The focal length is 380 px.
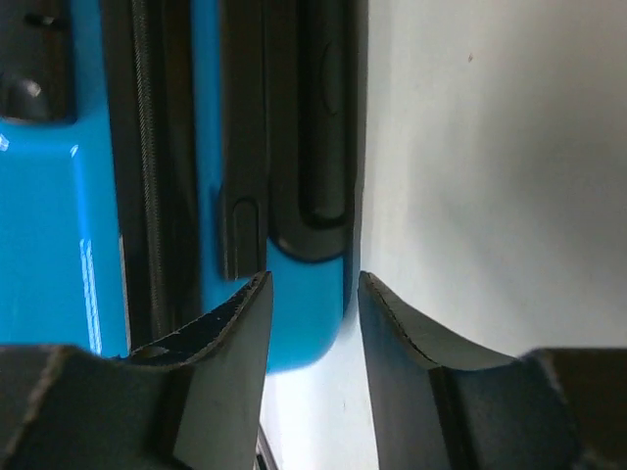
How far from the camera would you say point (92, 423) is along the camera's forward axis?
0.04 m

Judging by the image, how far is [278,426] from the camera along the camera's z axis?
52.1 centimetres

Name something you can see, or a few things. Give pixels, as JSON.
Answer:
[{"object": "luggage", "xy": [49, 246]}]

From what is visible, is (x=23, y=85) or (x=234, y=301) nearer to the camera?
(x=234, y=301)

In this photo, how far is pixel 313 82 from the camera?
0.689 ft

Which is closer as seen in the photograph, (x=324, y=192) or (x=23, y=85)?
(x=23, y=85)

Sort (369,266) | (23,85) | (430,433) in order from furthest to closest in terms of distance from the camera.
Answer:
(369,266), (23,85), (430,433)

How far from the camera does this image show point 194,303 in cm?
20.2

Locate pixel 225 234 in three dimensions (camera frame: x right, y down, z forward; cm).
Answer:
(-4.6, 0.1, 20.3)

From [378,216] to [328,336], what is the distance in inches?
3.31

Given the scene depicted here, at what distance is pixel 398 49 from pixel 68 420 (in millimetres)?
221

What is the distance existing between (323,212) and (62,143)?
0.444 ft

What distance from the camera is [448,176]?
0.18 m

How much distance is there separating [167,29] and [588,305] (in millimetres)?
209

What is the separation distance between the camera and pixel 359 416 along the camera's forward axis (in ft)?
0.94

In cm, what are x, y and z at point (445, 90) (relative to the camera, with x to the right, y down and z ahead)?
(6.2, -6.7, 17.7)

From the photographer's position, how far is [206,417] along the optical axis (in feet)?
0.21

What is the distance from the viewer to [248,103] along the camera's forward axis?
0.20 meters
